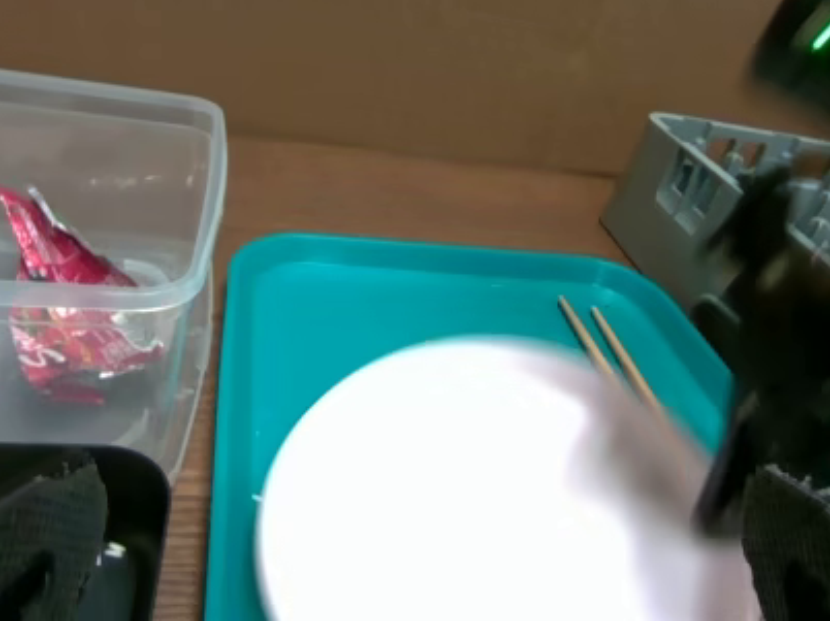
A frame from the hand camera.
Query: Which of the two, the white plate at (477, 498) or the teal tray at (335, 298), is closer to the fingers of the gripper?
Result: The white plate
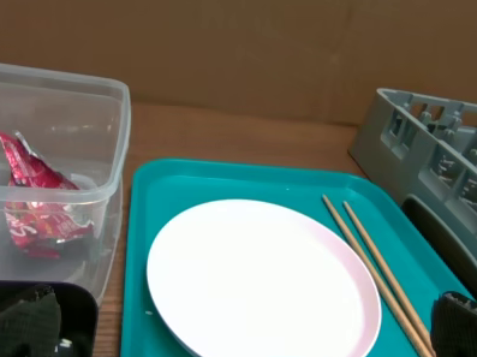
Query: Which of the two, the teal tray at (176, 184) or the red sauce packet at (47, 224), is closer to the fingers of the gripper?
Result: The red sauce packet
